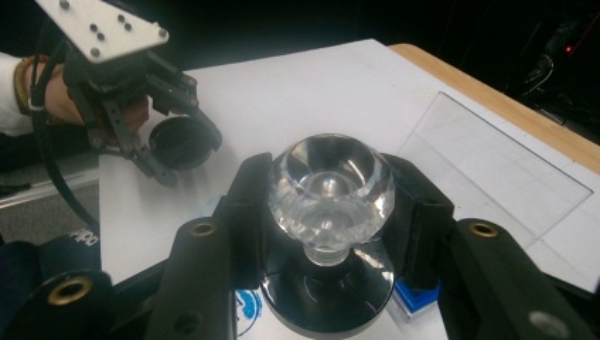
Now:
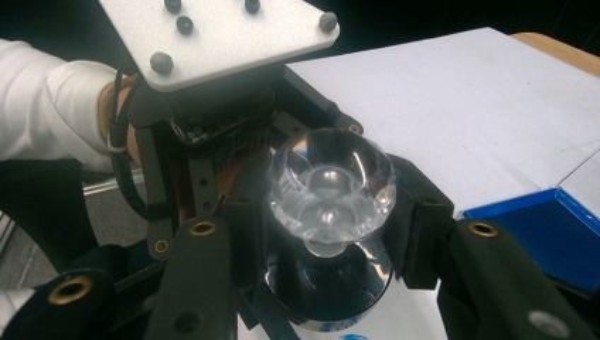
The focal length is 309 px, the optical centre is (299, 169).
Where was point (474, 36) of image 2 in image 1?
[360, 46]
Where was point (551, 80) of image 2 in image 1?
[410, 83]
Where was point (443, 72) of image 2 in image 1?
[330, 77]
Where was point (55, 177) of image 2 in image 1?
out of view
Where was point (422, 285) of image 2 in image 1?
on the gripper
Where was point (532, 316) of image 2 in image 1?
on the gripper
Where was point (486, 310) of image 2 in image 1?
on the gripper
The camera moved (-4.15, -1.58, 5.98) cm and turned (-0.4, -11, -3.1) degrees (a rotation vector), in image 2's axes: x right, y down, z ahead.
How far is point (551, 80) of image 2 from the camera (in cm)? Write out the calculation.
Match in image 1: (410, 83)
Lens distortion: small
With the camera's turn undone = (410, 83) rotated by (0.4, 11, 3.1) degrees = (488, 81)
Parallax in x = 488 - 551 = -63 px
Pixels from centre = 488 - 299 = 189 px
Depth = (focal length × move right - pixels from centre × move ahead) / parallax = (309 × (-4.15) - 189 × 5.98) / (-63) = (-1282.35 - 1130.22) / (-63) = -2412.57 / (-63) = 38.3 cm
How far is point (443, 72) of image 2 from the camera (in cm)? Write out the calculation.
Match in image 1: (330, 77)
Lens distortion: small
With the camera's turn undone = (330, 77) rotated by (0.4, 11, 3.1) degrees = (397, 74)
Parallax in x = 397 - 443 = -46 px
Pixels from centre = 397 - 299 = 98 px
Depth = (focal length × move right - pixels from centre × move ahead) / parallax = (309 × (-4.15) - 98 × 5.98) / (-46) = (-1282.35 - 586.04) / (-46) = -1868.39 / (-46) = 40.6 cm
